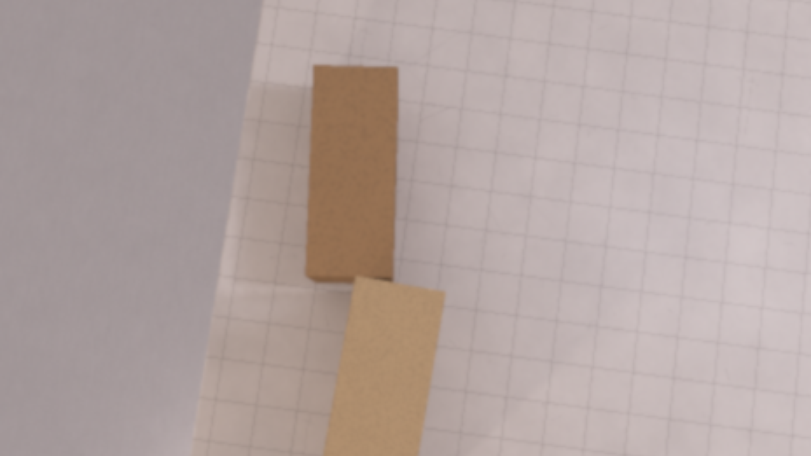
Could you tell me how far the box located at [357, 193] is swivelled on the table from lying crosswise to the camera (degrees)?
89

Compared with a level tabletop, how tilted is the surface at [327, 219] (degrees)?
0

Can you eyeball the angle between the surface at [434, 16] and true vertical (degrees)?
90

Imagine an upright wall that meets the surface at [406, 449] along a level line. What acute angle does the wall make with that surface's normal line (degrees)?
0

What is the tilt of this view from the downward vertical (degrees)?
8

